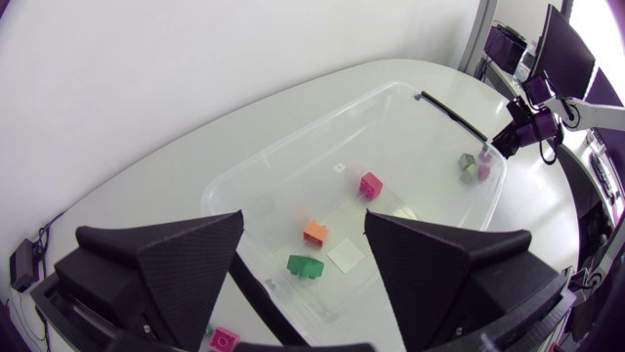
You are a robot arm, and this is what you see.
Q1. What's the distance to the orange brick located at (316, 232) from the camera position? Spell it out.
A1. Twenty-nine centimetres

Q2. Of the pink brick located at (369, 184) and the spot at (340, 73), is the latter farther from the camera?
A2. Yes

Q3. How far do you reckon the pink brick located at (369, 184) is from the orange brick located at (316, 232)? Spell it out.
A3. Twelve centimetres

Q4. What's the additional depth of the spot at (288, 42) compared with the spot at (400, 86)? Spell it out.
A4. Twenty-one centimetres

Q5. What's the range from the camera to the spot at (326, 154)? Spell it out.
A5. Twenty-four centimetres

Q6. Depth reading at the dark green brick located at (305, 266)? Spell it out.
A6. Twenty-five centimetres

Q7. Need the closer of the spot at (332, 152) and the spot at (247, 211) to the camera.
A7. The spot at (247, 211)

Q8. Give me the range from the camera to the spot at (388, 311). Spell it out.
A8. Twenty-four centimetres

